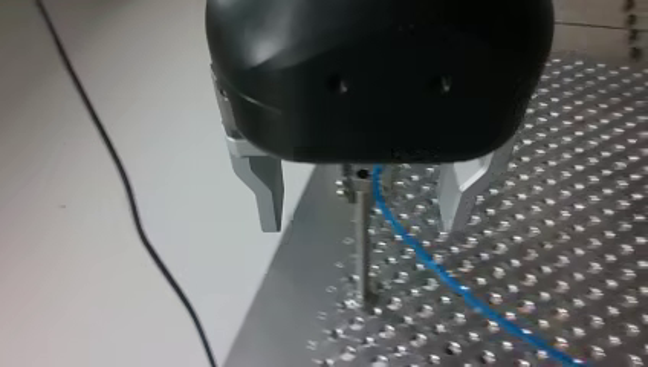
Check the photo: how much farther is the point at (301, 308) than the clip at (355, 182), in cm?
Around 9.2cm, I think.
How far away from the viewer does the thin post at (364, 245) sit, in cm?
Depth: 25.4cm.
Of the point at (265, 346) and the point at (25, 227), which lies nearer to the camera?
The point at (265, 346) sits closer.
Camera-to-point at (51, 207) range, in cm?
It's 40.1cm away.
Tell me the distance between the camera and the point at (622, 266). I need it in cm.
About 30.9cm.
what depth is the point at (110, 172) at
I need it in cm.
Roughly 42.2cm.
